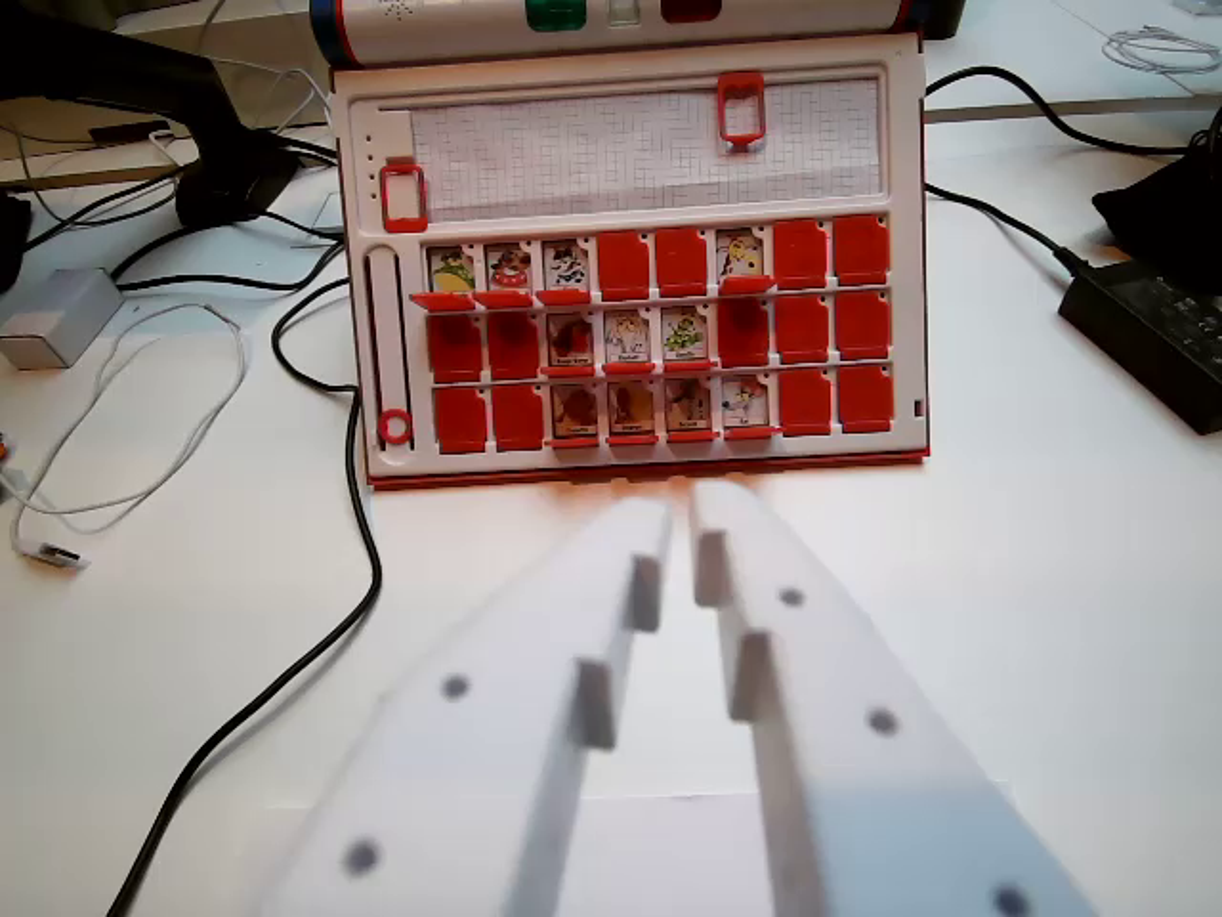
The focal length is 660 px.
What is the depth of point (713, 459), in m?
0.360
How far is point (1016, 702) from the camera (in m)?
0.276
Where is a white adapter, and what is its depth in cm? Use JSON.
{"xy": [54, 316], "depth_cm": 45.1}
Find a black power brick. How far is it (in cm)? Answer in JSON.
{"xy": [1148, 341], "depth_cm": 37.3}
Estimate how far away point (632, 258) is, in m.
0.350
